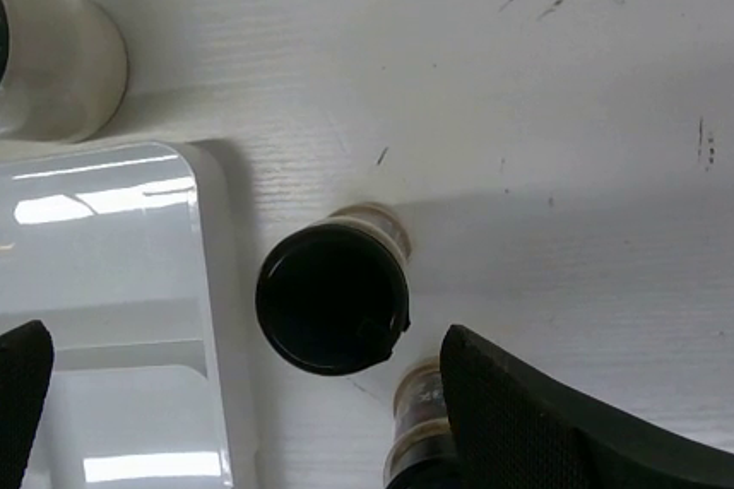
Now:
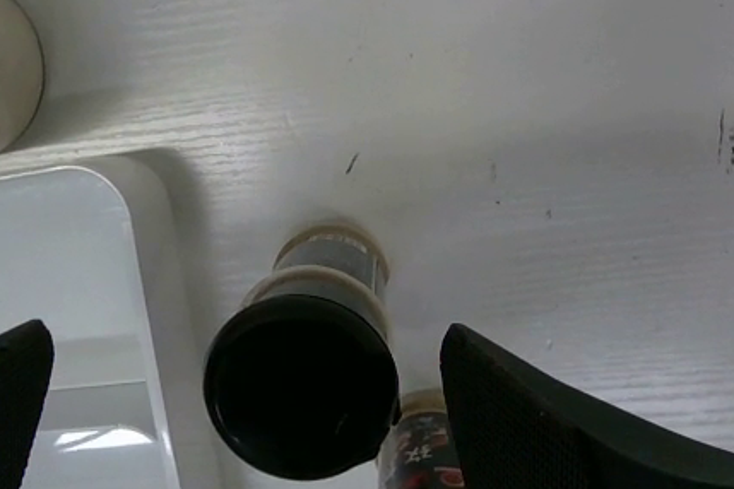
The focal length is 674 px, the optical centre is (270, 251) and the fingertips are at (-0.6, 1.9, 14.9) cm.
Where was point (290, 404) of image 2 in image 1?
[322, 309]
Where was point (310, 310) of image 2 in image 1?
[343, 235]
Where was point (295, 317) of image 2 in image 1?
[332, 240]
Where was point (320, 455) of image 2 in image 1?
[344, 351]
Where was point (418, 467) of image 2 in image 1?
[429, 404]
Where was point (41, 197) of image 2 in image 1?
[124, 168]
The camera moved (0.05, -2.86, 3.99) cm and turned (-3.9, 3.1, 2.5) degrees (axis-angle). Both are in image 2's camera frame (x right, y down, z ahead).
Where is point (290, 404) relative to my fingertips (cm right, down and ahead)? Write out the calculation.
In image 1: (322, 309)
Lens distortion: small
With the camera's turn undone = (322, 309) rotated by (3.9, -3.1, -2.5) degrees = (287, 261)
Parallax in y = 261 - 404 = -143 px
Pixels from centre = 261 - 251 = 10 px
Depth = (focal length × move down - pixels from centre × move ahead) / parallax = (674 × (-2.86) - 10 × 3.99) / (-143) = (-1927.64 - 39.9) / (-143) = -1967.54 / (-143) = 13.8 cm
Right of the camera = (x - centre x) × depth / focal length = (290 - 270) × 13.8 / 674 = 0.4 cm
Down from the camera = (y - centre y) × depth / focal length = (404 - 251) × 13.8 / 674 = 3.1 cm
From the fingertips = (right, down, depth) - fingertips = (0.4, 3.1, 13.8) - (-0.6, 1.9, 14.9) = (1.0, 1.2, -1.1) cm
Between the fingers? yes
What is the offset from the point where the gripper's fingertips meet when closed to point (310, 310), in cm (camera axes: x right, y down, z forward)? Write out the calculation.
In image 1: (343, 235)
Lens distortion: small
With the camera's turn undone = (343, 235) rotated by (3.9, -3.1, -2.5) degrees = (305, 187)
Parallax in y = 187 - 310 = -123 px
Pixels from centre = 187 - 251 = -64 px
Depth = (focal length × move down - pixels from centre × move ahead) / parallax = (674 × (-2.86) - (-64) × 3.99) / (-123) = (-1927.64 - (-255.36)) / (-123) = -1672.28 / (-123) = 13.6 cm
Right of the camera = (x - centre x) × depth / focal length = (310 - 270) × 13.6 / 674 = 0.8 cm
Down from the camera = (y - centre y) × depth / focal length = (310 - 251) × 13.6 / 674 = 1.2 cm
From the fingertips = (right, down, depth) - fingertips = (0.8, 1.2, 13.6) - (-0.6, 1.9, 14.9) = (1.4, -0.7, -1.3) cm
Between the fingers? maybe
